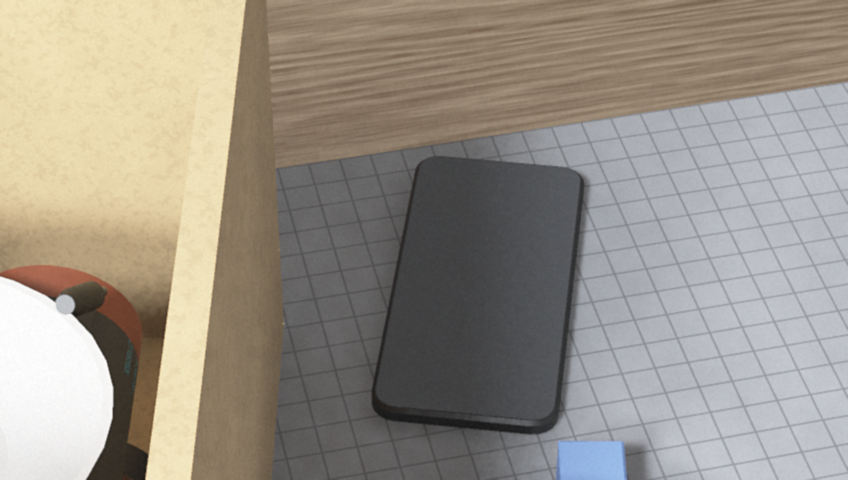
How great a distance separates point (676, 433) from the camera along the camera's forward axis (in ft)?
2.878

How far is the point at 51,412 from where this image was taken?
0.703 meters

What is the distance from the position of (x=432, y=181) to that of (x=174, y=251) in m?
0.143

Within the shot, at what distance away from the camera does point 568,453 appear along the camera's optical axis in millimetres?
836

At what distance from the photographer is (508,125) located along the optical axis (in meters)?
2.032

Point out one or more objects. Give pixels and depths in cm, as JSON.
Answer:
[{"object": "plug", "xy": [81, 298], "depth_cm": 72.6}]

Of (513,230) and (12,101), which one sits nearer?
(12,101)

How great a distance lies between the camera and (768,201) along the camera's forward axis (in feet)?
3.204

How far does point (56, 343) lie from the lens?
0.718 m

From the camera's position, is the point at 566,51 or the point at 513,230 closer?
the point at 513,230

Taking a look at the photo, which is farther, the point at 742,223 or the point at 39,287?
the point at 742,223

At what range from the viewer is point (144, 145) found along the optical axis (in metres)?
0.838

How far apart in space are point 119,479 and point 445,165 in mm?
288

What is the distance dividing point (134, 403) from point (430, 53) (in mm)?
1254

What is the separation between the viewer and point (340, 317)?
3.028ft

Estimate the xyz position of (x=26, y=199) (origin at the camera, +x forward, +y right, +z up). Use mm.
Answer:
(858, -153, 16)

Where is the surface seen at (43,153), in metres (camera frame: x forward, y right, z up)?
(0.842, -0.144, 0.033)

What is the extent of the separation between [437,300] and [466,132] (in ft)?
3.651
